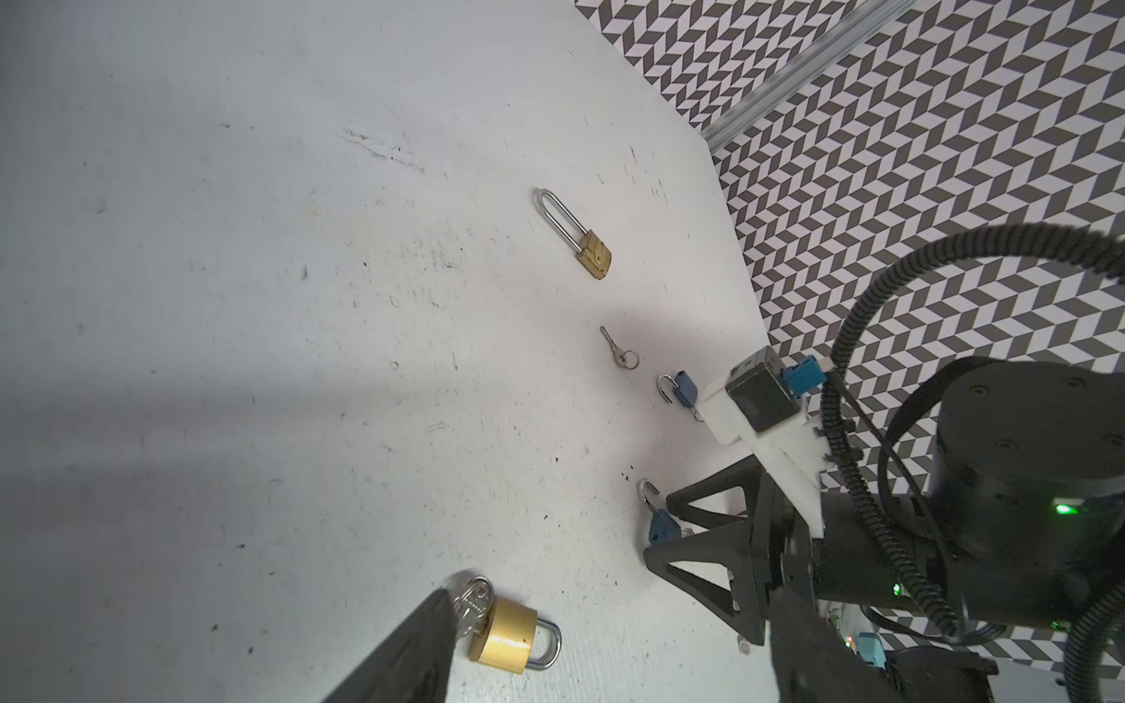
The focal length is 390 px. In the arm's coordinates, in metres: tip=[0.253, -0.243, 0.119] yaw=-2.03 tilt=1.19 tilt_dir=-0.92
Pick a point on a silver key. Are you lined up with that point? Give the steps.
Silver key: pixel (472, 602)
Spot straight below the gripper: (412, 619)
Offset right in the picture ≈ 0.021 m
Offset up in the picture ≈ 0.006 m
Picture right, in the arm's axes = (cos(yaw), sin(yaw)) = (cos(-2.03), sin(-2.03)) = (-0.443, -0.896)
Picture up, in the arm's axes = (-sin(yaw), cos(yaw)) = (0.896, -0.443)
Move = offset right × picture right + offset up × picture up = 0.021 × (-0.443, -0.896) + 0.006 × (0.896, -0.443) = (-0.004, -0.021) m
New position = tip + move = (0.253, -0.243) + (-0.004, -0.021) = (0.249, -0.264) m
Distance to move = √((-0.004)² + (-0.021)²) = 0.021 m
Lined up (within 0.02 m)? 0.021 ≥ 0.02, so no
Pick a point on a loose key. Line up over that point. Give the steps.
Loose key: pixel (616, 352)
Spot straight below the gripper: (412, 619)
Offset right in the picture ≈ 0.117 m
Offset up in the picture ≈ 0.170 m
Picture right, in the arm's axes = (cos(yaw), sin(yaw)) = (cos(-2.03), sin(-2.03)) = (-0.443, -0.896)
Picture up, in the arm's axes = (-sin(yaw), cos(yaw)) = (0.896, -0.443)
Move = offset right × picture right + offset up × picture up = 0.117 × (-0.443, -0.896) + 0.170 × (0.896, -0.443) = (0.100, -0.180) m
New position = tip + move = (0.253, -0.243) + (0.100, -0.180) = (0.353, -0.423) m
Distance to move = √(0.100² + (-0.180)²) = 0.206 m
Lined up already (within 0.02 m)? 0.206 ≥ 0.02, so no
